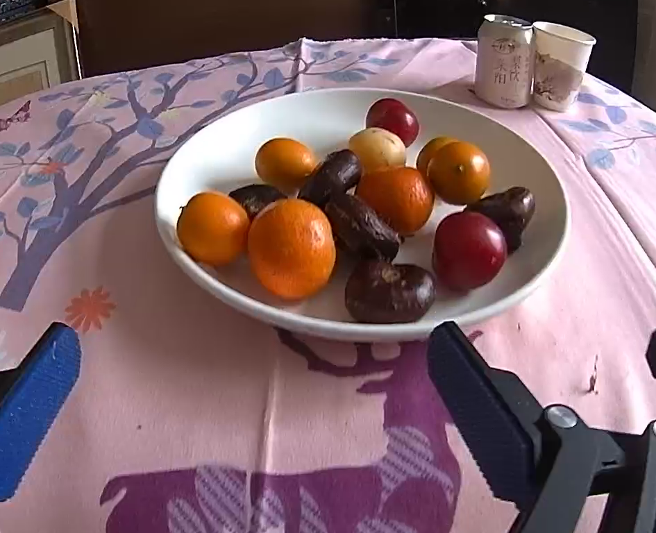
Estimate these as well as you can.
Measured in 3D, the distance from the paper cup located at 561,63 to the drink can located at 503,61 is 67 millimetres.
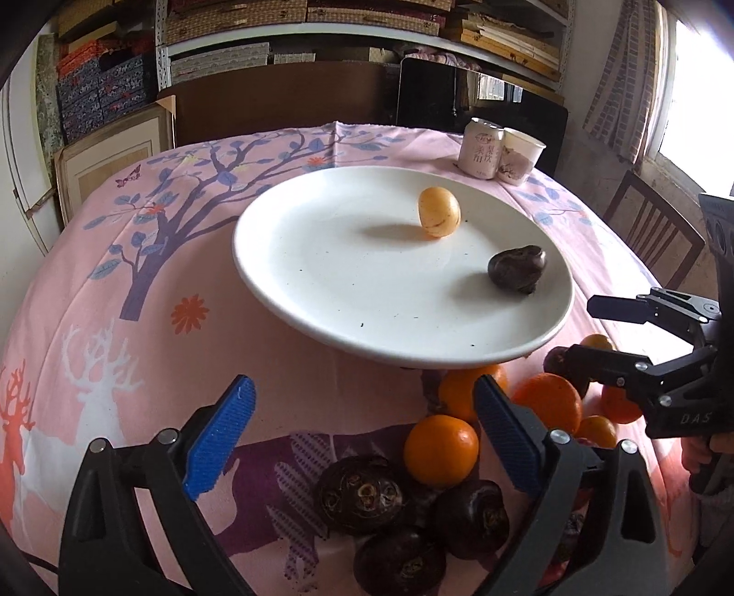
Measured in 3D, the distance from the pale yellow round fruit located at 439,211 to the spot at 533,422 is 186 millimetres.
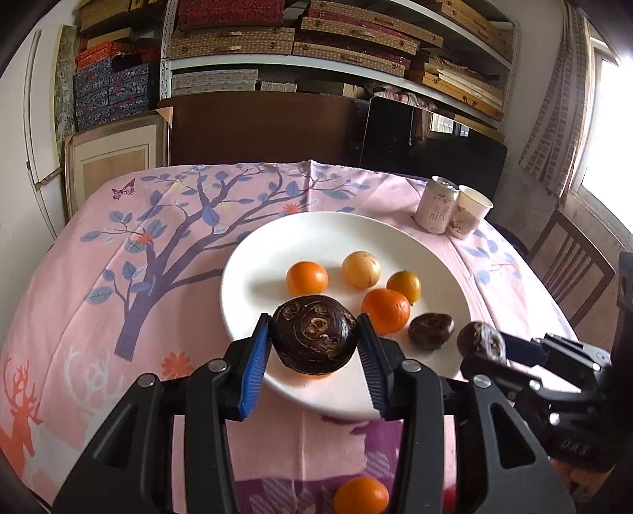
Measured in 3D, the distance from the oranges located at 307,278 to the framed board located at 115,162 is 1133 millimetres.
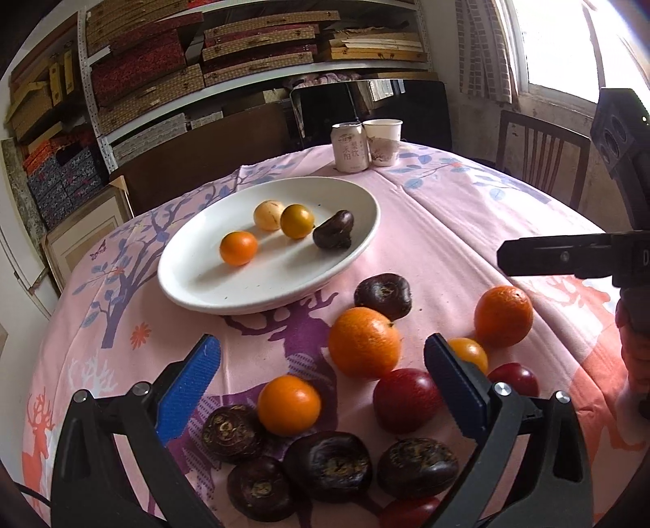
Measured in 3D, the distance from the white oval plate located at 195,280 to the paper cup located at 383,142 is 374 millimetres.
